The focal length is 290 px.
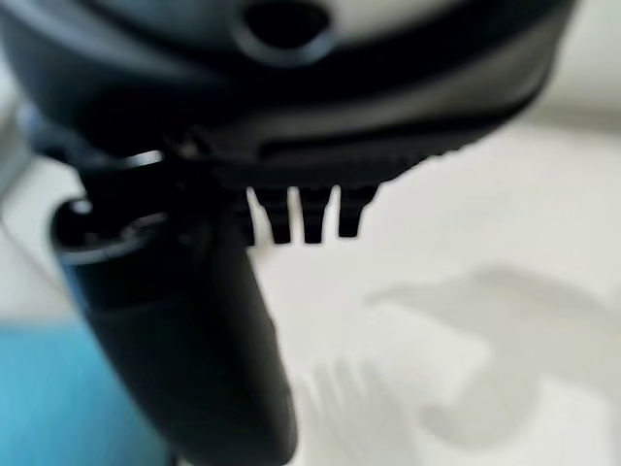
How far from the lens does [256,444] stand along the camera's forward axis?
0.239 ft

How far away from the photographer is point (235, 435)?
69 mm

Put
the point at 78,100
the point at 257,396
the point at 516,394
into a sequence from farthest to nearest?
the point at 516,394 > the point at 257,396 > the point at 78,100

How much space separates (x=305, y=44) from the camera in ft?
0.136

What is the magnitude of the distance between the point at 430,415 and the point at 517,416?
6.1 centimetres

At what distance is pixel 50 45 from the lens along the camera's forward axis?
0.040m

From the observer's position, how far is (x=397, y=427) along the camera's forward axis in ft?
0.801

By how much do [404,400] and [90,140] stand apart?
0.277m

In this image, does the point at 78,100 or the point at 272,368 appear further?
the point at 272,368

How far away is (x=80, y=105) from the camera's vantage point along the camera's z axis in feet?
0.148

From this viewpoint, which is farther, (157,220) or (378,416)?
(378,416)

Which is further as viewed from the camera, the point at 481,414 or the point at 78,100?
the point at 481,414

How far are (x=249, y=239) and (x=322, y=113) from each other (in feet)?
0.283

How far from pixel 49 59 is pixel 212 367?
5.8 centimetres

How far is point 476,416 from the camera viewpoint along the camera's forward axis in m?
0.223

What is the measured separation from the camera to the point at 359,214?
135 mm

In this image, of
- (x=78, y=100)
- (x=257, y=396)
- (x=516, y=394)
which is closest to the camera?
(x=78, y=100)

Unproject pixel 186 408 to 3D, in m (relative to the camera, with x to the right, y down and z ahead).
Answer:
(-0.026, 0.036, 0.063)

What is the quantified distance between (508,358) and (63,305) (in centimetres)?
61.1

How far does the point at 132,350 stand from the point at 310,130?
0.171ft

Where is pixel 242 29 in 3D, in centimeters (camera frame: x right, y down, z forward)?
(-0.9, -2.9, 3.9)

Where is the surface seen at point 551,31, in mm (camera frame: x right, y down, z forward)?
(50, -44, 59)

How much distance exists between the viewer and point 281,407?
0.252ft
